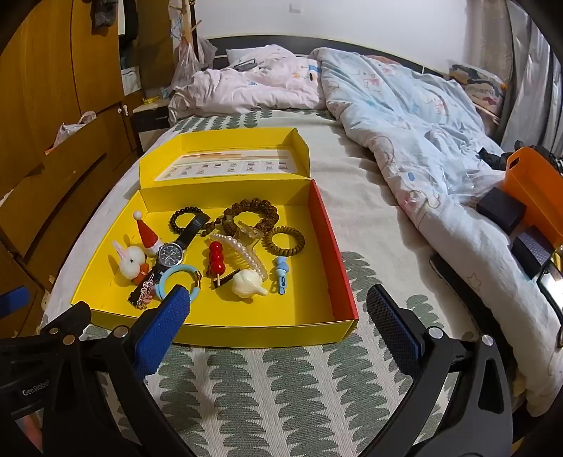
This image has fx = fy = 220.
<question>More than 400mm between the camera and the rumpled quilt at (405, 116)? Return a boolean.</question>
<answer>True</answer>
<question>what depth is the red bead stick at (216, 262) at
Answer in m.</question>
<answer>Roughly 0.265m.</answer>
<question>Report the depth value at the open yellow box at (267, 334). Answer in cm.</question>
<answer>Roughly 17.8cm.</answer>
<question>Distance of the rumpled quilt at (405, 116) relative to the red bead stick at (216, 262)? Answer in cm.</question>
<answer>Roughly 104.8cm.</answer>
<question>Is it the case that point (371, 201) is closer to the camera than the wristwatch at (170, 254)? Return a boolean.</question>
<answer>False</answer>
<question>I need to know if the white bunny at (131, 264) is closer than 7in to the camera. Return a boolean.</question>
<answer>False</answer>
